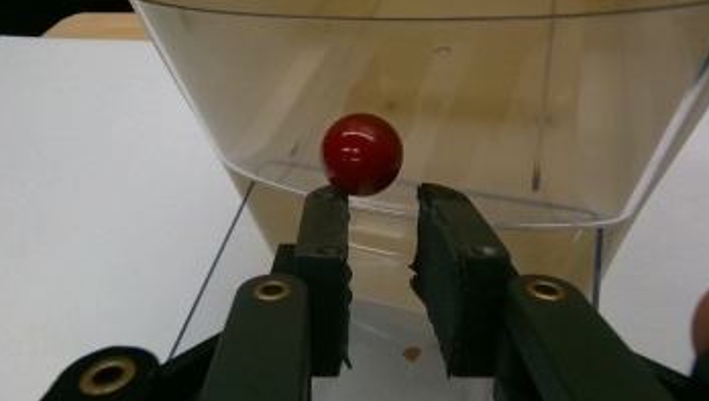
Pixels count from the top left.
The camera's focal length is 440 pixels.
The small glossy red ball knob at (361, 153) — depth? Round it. 10 cm
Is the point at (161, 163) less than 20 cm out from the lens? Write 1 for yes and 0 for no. 0
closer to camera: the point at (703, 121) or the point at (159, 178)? the point at (703, 121)
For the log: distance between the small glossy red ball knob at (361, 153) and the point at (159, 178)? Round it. 26 cm
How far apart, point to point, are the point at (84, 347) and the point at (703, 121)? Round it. 38 cm
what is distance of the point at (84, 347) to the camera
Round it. 24 cm
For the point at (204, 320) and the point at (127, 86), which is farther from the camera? the point at (127, 86)
